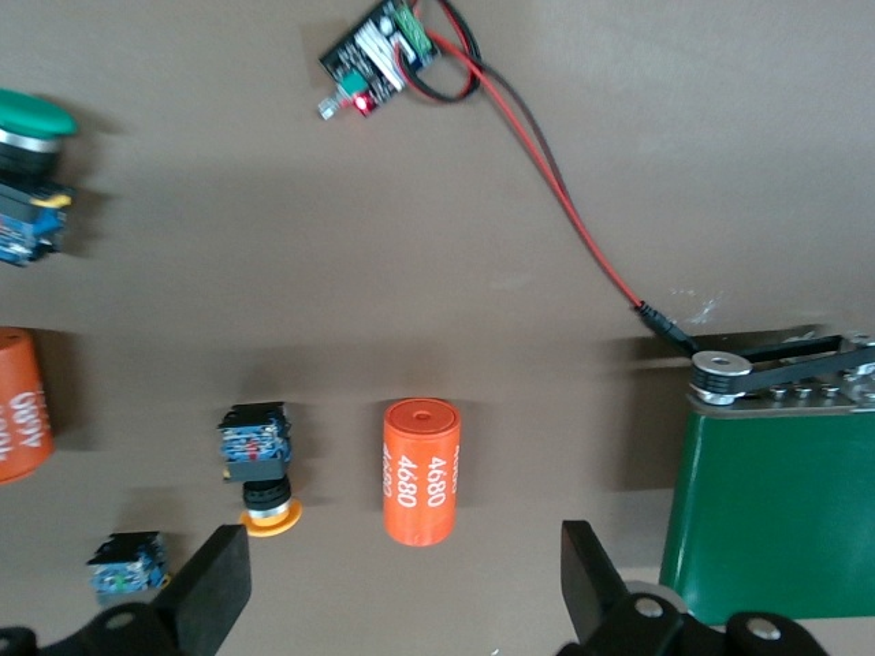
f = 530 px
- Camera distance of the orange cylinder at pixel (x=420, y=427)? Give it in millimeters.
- 306 mm.
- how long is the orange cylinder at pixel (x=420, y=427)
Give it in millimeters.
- Maybe 89 mm.
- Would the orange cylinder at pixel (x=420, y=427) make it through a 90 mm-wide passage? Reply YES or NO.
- YES
